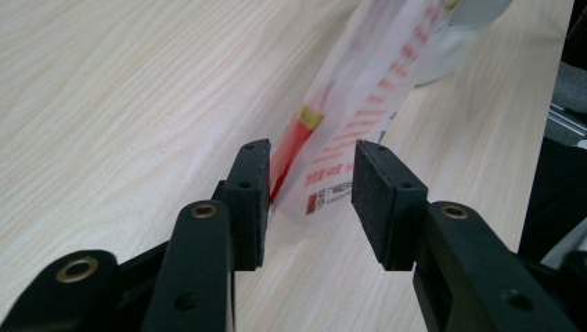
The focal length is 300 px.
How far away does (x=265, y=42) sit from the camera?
27.4cm

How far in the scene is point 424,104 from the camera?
0.868 feet

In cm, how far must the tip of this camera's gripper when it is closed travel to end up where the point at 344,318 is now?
11.1

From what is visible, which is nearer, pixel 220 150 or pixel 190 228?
pixel 190 228

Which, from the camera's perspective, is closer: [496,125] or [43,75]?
[43,75]

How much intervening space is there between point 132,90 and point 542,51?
0.41m

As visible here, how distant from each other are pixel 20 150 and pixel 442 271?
0.845 ft

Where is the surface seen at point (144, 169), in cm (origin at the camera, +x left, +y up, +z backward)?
(10.2, -0.2, -20.6)

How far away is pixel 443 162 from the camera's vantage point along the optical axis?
241 mm

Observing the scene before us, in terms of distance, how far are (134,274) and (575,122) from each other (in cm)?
154.8

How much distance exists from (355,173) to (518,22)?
0.36 m

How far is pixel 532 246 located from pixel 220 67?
0.34 metres

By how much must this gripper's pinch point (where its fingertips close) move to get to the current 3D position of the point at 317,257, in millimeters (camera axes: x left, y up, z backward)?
(-6, -52, -81)

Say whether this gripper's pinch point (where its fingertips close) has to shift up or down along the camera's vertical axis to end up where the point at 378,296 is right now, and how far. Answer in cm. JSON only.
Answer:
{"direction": "down", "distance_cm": 7.5}

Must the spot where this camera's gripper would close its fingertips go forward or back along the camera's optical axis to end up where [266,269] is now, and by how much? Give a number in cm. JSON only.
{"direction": "forward", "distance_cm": 7.5}

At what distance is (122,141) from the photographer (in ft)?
0.70

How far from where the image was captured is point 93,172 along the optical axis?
0.20 m

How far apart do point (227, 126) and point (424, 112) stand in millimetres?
168

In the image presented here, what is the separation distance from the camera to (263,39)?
0.903 ft

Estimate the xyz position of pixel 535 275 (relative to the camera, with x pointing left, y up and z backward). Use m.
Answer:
(-0.053, -0.024, -0.066)

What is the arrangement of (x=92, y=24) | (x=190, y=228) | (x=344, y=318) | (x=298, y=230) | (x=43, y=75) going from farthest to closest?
(x=92, y=24), (x=43, y=75), (x=298, y=230), (x=344, y=318), (x=190, y=228)

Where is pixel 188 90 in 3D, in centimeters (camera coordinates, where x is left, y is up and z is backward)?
(8.4, 6.1, -24.0)

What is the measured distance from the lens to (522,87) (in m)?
0.29

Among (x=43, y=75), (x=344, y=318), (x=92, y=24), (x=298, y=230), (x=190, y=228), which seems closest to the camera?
(x=190, y=228)

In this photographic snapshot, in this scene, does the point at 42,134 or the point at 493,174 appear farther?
the point at 493,174

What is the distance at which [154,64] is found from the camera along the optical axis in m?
0.25

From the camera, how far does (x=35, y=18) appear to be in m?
0.25
